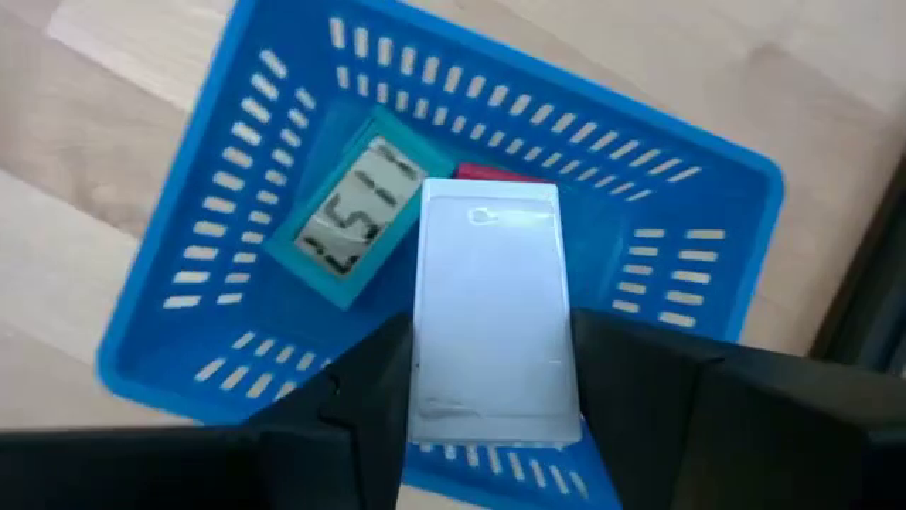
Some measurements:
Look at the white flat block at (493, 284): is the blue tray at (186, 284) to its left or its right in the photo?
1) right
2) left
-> 2
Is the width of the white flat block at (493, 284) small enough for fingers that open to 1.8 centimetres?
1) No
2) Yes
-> 1
